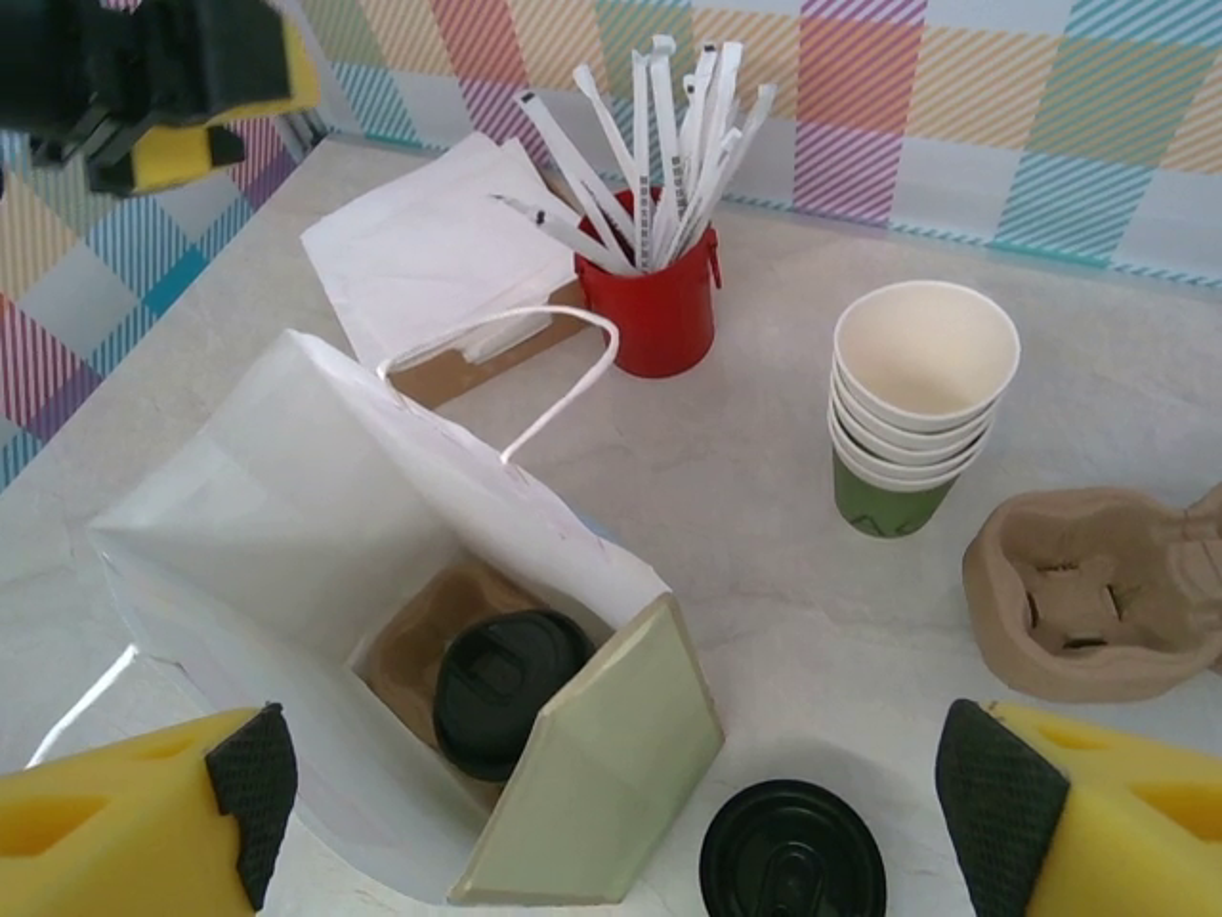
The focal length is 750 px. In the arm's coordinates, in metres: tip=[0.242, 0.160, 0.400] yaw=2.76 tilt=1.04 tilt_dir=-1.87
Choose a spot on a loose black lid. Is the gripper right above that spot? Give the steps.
Loose black lid: at (793, 858)
Spot straight below the gripper: (712, 898)
Error right in the image: about 0.042 m
Error up in the image: about 0.018 m
Image right, in the arm's axes = (cos(yaw), sin(yaw)) = (cos(2.76), sin(2.76)) = (-0.928, 0.372)
Image up, in the arm's axes = (-sin(yaw), cos(yaw)) = (-0.372, -0.928)
Move = error right * image right + error up * image up = 0.042 * (-0.928, 0.372) + 0.018 * (-0.372, -0.928) = (-0.046, -0.001) m
Goal = tip + move = (0.242, 0.160) + (-0.046, -0.001) = (0.196, 0.159) m
Distance to move = sqrt((-0.046)^2 + (-0.001)^2) = 0.046 m
Lined up (within 0.02 m)? 0.046 >= 0.02, so no
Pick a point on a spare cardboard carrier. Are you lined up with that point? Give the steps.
Spare cardboard carrier: at (1089, 593)
Spot straight below the gripper: (712, 898)
Error right in the image: about 0.224 m
Error up in the image: about 0.146 m
Image right, in the arm's axes = (cos(yaw), sin(yaw)) = (cos(2.76), sin(2.76)) = (-0.928, 0.372)
Image up, in the arm's axes = (-sin(yaw), cos(yaw)) = (-0.372, -0.928)
Move = error right * image right + error up * image up = 0.224 * (-0.928, 0.372) + 0.146 * (-0.372, -0.928) = (-0.262, -0.052) m
Goal = tip + move = (0.242, 0.160) + (-0.262, -0.052) = (-0.020, 0.108) m
Distance to move = sqrt((-0.262)^2 + (-0.052)^2) = 0.267 m
Lined up (within 0.02 m)? 0.267 >= 0.02, so no
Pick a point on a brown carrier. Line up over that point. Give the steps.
Brown carrier: at (407, 640)
Spot straight below the gripper: (712, 898)
Error right in the image: about -0.188 m
Error up in the image: about 0.151 m
Image right, in the arm's axes = (cos(yaw), sin(yaw)) = (cos(2.76), sin(2.76)) = (-0.928, 0.372)
Image up, in the arm's axes = (-sin(yaw), cos(yaw)) = (-0.372, -0.928)
Move = error right * image right + error up * image up = -0.188 * (-0.928, 0.372) + 0.151 * (-0.372, -0.928) = (0.118, -0.210) m
Goal = tip + move = (0.242, 0.160) + (0.118, -0.210) = (0.360, -0.050) m
Distance to move = sqrt(0.118^2 + (-0.210)^2) = 0.241 m
Lined up to begin with (within 0.02 m)? 0.241 >= 0.02, so no
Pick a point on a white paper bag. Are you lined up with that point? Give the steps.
White paper bag: at (247, 497)
Spot straight below the gripper: (712, 898)
Error right in the image: about -0.191 m
Error up in the image: about 0.152 m
Image right, in the arm's axes = (cos(yaw), sin(yaw)) = (cos(2.76), sin(2.76)) = (-0.928, 0.372)
Image up, in the arm's axes = (-sin(yaw), cos(yaw)) = (-0.372, -0.928)
Move = error right * image right + error up * image up = -0.191 * (-0.928, 0.372) + 0.152 * (-0.372, -0.928) = (0.121, -0.212) m
Goal = tip + move = (0.242, 0.160) + (0.121, -0.212) = (0.363, -0.052) m
Distance to move = sqrt(0.121^2 + (-0.212)^2) = 0.244 m
Lined up (within 0.02 m)? 0.244 >= 0.02, so no
